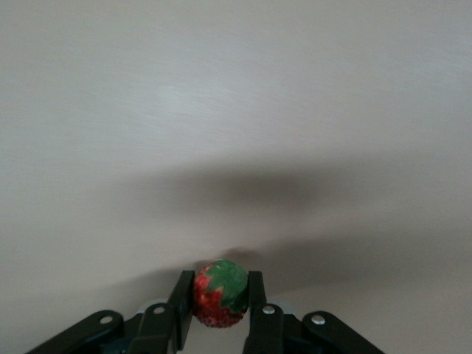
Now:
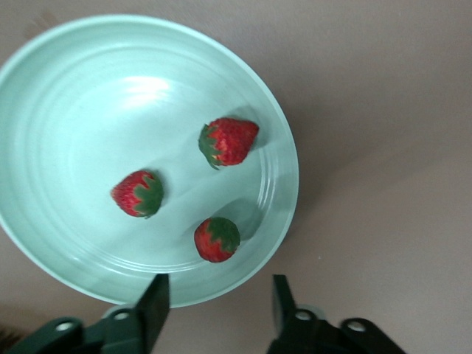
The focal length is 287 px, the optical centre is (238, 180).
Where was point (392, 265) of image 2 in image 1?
out of view
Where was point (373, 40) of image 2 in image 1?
[9, 226]
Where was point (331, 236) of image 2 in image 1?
out of view
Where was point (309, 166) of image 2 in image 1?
out of view
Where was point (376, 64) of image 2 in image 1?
[9, 249]
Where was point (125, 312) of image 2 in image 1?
on the gripper
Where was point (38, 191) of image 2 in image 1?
out of view
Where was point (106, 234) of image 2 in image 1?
out of view
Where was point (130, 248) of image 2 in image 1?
out of view
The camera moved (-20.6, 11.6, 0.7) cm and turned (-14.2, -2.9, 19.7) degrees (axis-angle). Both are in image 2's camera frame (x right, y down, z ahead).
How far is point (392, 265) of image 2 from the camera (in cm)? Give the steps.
Same point in image 1: out of view, so can't triangulate
Depth by eye ≈ 24.1 cm
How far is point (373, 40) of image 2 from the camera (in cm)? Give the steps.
Same point in image 1: (9, 226)
Lens distortion: small
Corrected for the turn = (9, 226) rotated by (14.2, 2.9, -19.7) degrees = (55, 222)
Shift in x = 55 - 373 = -318 px
Pixels from centre = 55 - 238 = -183 px
Depth = (focal length × move right - pixels from centre × move ahead) / shift = (287 × (-20.6) - (-183) × 0.7) / (-318) = (-5912.2 - (-128.1)) / (-318) = -5784.1 / (-318) = 18.2 cm
